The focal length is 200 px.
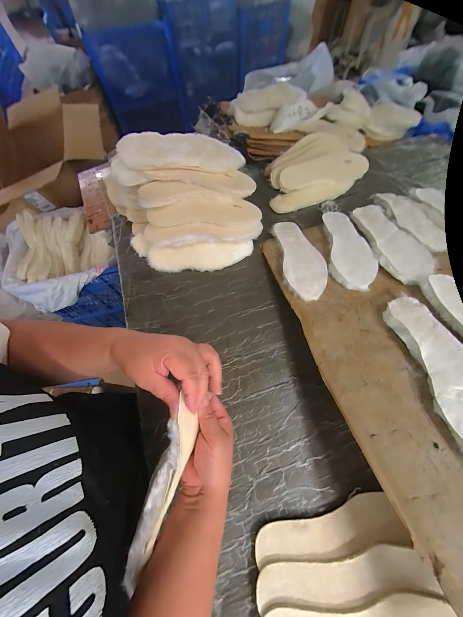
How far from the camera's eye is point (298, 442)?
384 mm

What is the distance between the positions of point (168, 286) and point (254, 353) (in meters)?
0.28

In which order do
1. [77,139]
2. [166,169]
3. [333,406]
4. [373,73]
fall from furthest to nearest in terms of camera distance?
1. [77,139]
2. [373,73]
3. [166,169]
4. [333,406]

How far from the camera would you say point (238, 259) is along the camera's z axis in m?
0.56

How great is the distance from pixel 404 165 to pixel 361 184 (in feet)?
0.62

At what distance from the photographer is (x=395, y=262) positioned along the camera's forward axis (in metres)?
0.44

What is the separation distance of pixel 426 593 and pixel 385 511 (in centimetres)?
8.0

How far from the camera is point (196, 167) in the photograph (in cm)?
46.0

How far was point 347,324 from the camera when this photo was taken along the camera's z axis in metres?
0.40

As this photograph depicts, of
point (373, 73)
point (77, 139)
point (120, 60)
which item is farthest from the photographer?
point (120, 60)

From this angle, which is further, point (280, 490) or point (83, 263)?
point (83, 263)

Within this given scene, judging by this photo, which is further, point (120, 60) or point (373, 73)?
point (120, 60)

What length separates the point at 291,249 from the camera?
53.0 centimetres

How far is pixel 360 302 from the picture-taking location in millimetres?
418

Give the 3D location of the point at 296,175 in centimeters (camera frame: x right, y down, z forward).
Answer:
(20.5, -42.2, 64.9)

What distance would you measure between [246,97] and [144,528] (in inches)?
44.15

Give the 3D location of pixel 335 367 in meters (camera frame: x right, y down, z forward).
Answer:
(0.180, 0.102, 0.354)

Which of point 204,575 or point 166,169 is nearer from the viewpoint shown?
point 204,575

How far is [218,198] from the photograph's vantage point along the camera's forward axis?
0.50 metres

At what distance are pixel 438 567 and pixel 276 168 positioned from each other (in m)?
0.86

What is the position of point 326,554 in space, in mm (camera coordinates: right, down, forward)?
(141, 368, 305)

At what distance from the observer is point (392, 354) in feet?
1.14

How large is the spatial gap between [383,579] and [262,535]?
168 mm
